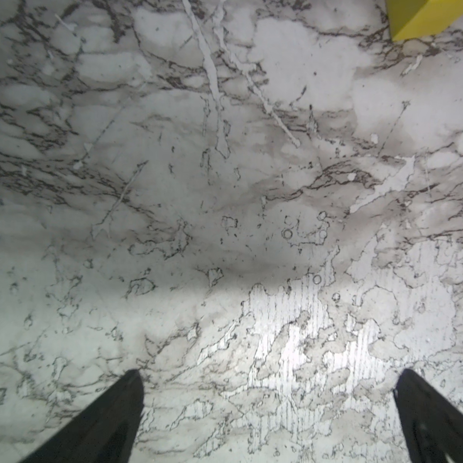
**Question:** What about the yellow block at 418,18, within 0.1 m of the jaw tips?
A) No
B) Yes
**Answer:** A) No

